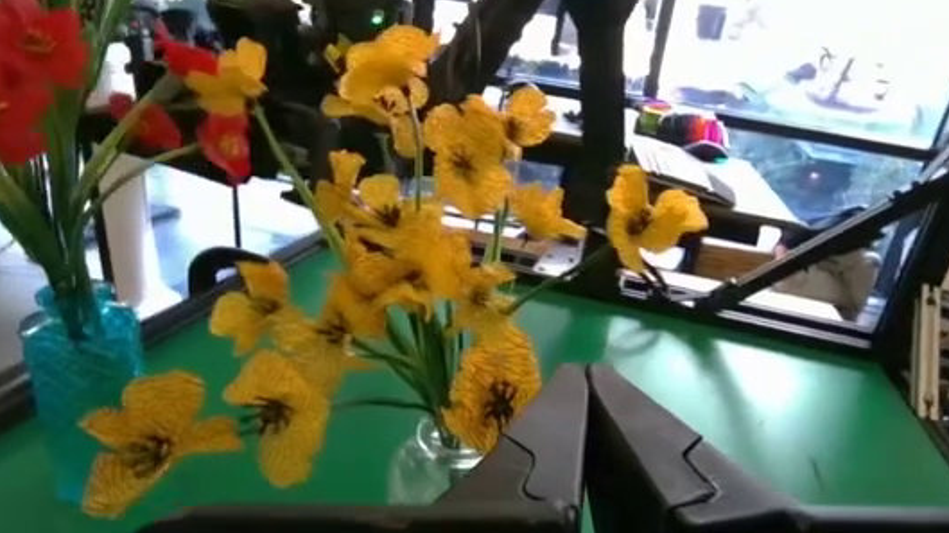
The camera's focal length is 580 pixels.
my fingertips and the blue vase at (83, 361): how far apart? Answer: approx. 33.7 centimetres
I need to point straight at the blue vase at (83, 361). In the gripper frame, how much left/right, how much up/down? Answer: left by 26.2 centimetres and down by 9.1 centimetres
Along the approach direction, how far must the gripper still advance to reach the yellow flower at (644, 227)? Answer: approx. 5.7 centimetres
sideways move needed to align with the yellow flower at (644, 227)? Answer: right by 2.0 centimetres
